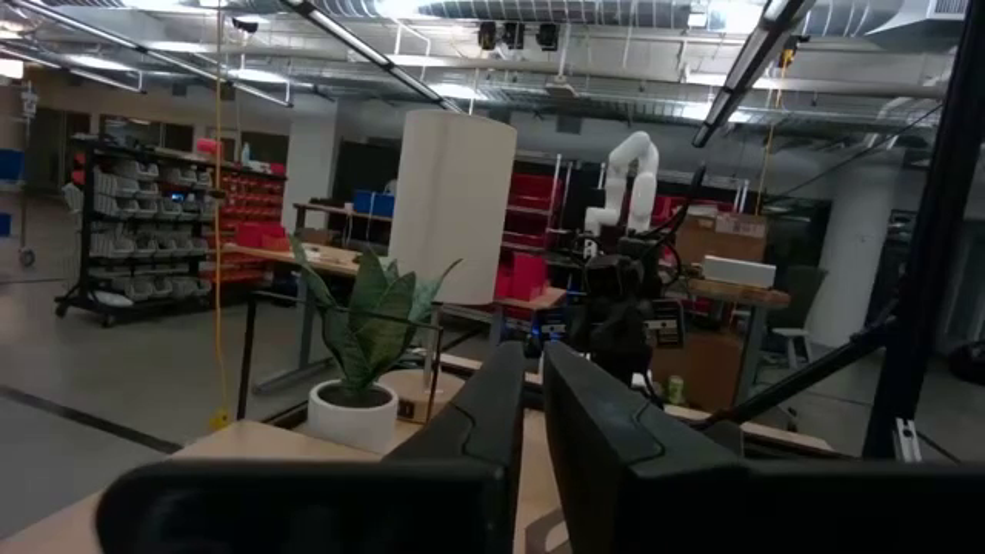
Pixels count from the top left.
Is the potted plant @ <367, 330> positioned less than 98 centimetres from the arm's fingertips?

yes

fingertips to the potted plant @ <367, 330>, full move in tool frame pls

left 14.5 centimetres; down 16.8 centimetres; forward 36.9 centimetres

